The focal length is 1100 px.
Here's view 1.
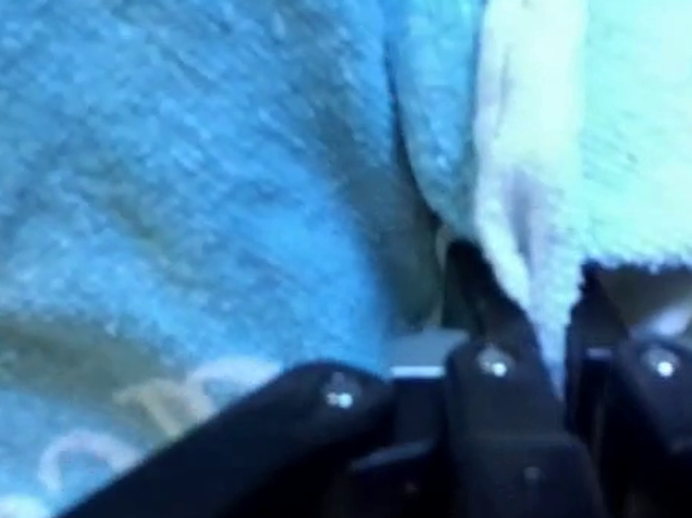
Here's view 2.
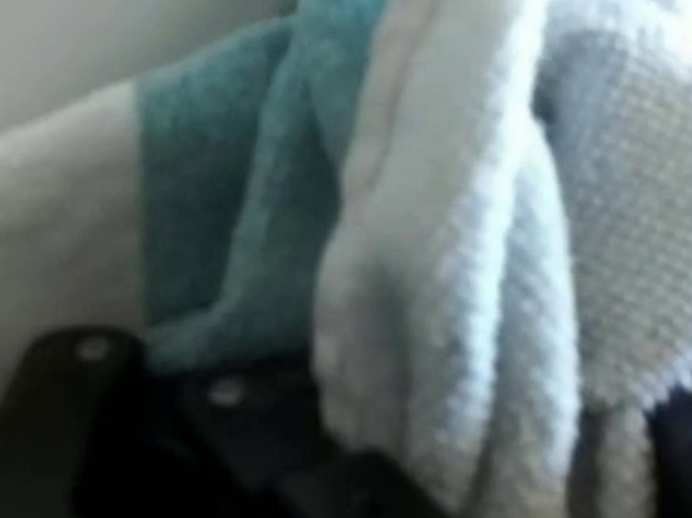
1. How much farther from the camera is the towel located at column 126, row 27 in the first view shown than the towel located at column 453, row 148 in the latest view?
0.035m
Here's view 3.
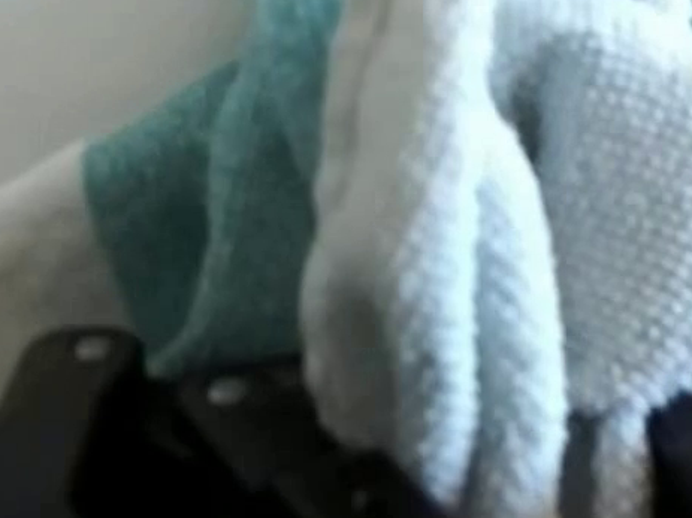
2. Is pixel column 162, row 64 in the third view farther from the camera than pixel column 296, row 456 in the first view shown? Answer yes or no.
yes
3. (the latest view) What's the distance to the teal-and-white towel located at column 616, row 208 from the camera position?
0.115m
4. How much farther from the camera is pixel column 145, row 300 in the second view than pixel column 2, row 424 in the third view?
0.021m
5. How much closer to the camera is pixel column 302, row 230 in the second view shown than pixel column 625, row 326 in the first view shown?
0.023m
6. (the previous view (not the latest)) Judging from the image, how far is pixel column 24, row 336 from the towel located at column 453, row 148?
0.059m
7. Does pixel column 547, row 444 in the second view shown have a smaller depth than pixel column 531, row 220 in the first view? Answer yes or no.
yes
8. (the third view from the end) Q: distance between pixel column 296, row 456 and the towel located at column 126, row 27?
0.059m
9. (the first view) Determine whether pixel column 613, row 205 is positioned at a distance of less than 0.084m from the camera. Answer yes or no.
no
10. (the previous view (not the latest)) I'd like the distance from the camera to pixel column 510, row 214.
0.103m
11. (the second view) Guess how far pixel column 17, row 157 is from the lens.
0.124m
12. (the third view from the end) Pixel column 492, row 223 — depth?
0.143m
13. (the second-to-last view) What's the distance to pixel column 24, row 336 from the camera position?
0.128m
